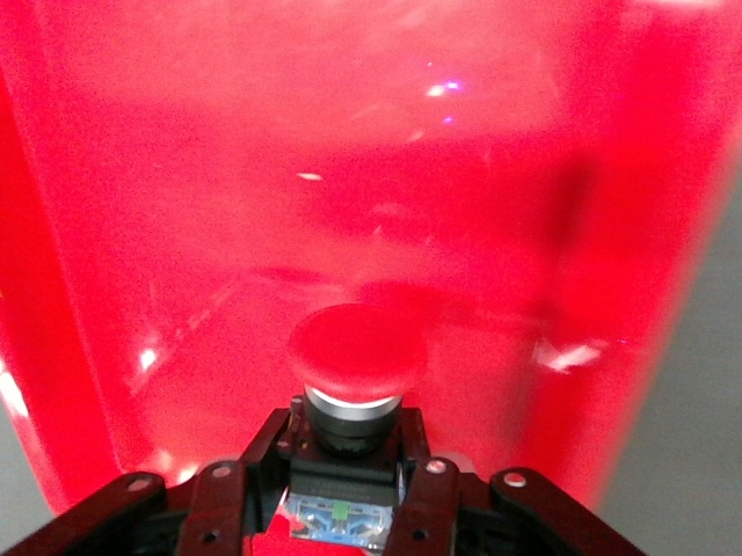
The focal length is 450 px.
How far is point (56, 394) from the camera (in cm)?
22.9
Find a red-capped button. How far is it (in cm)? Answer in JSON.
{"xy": [362, 353], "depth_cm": 12.3}
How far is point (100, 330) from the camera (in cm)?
22.5
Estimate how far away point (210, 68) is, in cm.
15.9
